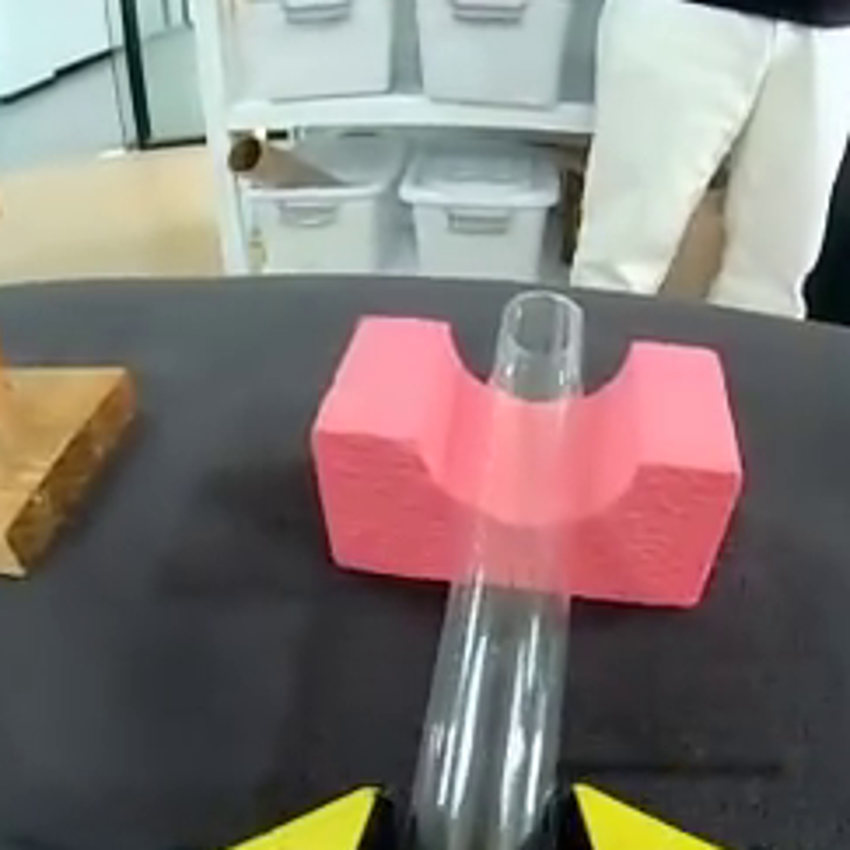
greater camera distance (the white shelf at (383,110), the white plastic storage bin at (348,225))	the white plastic storage bin
